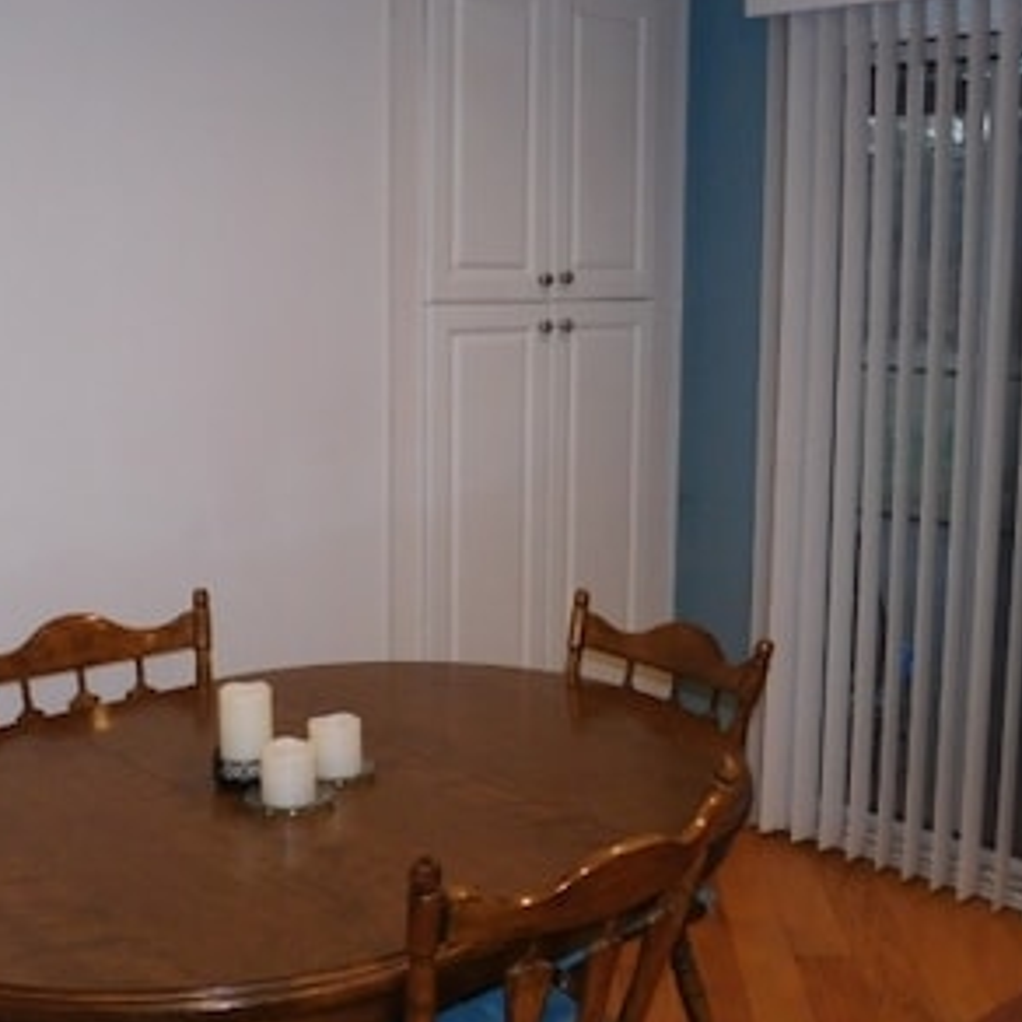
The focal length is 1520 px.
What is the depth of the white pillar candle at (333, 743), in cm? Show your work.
Opposite edges: (338, 711), (338, 785)
Real size: about 10.3 cm
Size in pixels = 785 - 711 = 74 px
Depth = focal length * real size / size in pixels = 1520 * 10.3 / 74 = 211.6 cm
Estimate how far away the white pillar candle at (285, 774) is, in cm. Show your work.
Opposite edges: (289, 735), (289, 812)
Real size: about 10.2 cm
Size in pixels = 812 - 735 = 77 px
Depth = focal length * real size / size in pixels = 1520 * 10.2 / 77 = 201.4 cm
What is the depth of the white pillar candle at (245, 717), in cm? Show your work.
Opposite edges: (244, 679), (244, 765)
Real size: about 12.0 cm
Size in pixels = 765 - 679 = 86 px
Depth = focal length * real size / size in pixels = 1520 * 12.0 / 86 = 212.1 cm
